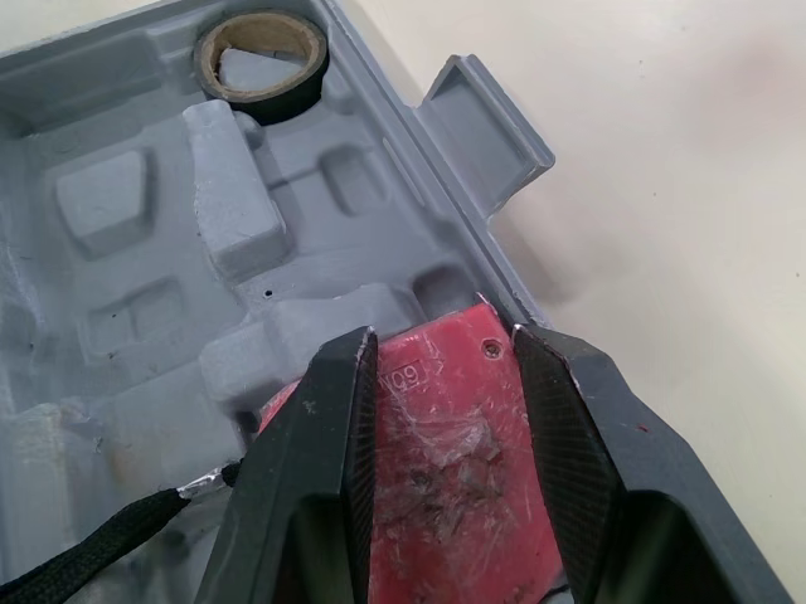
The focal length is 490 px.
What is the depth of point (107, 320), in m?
0.124
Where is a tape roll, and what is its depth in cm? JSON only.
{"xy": [261, 32], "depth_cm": 15.8}
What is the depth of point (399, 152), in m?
0.128
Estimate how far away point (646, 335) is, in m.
0.118
